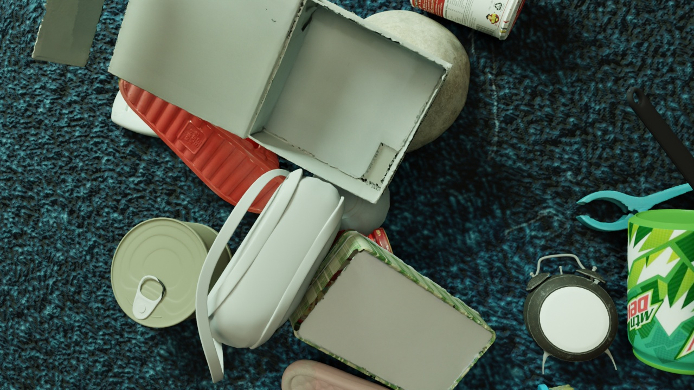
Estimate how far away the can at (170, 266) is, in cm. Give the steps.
Endpoints: (164, 217), (164, 327)
Actual size: about 13.6 cm
Size in the image = 327 - 217 = 110 px
Focal length: about 500 px
Depth = focal length * actual size / size in the image = 500 * 13.6 / 110 = 61.8 cm
